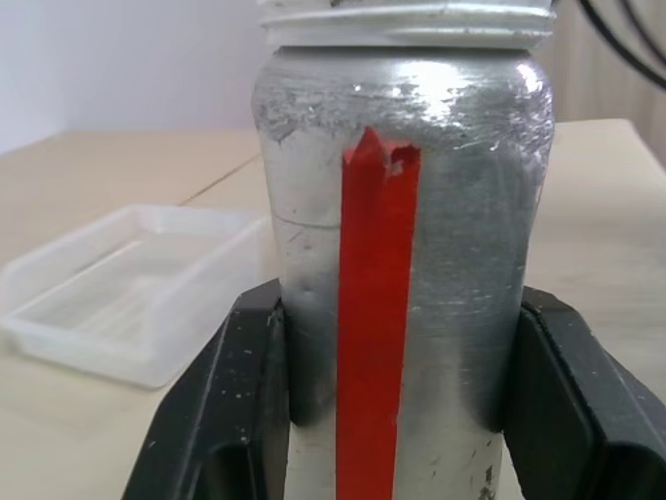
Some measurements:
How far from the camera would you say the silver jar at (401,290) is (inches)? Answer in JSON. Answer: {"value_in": 2.7}
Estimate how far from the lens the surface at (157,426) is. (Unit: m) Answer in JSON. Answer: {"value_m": 0.064}
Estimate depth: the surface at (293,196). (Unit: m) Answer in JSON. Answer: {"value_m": 0.073}
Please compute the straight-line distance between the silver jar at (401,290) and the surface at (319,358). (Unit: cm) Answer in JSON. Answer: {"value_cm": 2.0}
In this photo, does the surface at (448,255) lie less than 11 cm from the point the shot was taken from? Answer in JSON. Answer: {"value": true}
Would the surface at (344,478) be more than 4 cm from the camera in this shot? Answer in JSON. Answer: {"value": true}
